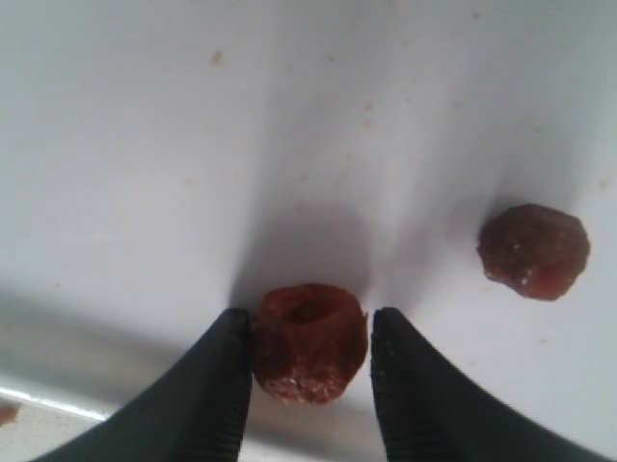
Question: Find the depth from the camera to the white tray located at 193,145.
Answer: It's 0.113 m away.

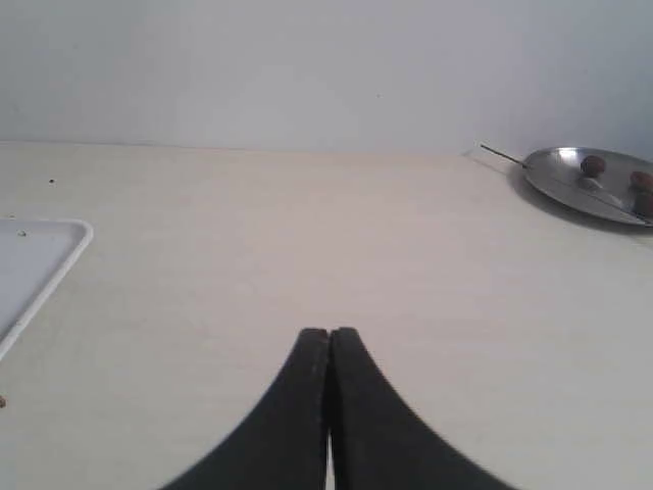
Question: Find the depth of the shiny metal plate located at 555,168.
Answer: It's 0.643 m away.

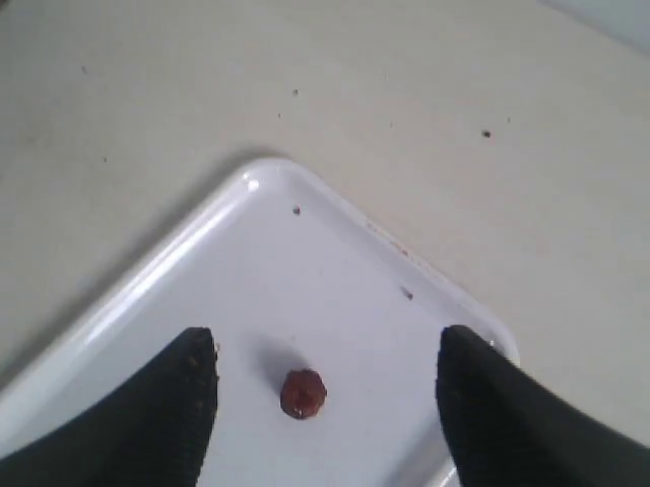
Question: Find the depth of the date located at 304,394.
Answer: It's 0.242 m away.

